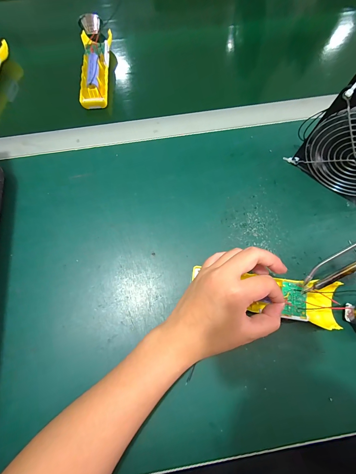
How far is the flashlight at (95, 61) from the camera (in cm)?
39.5
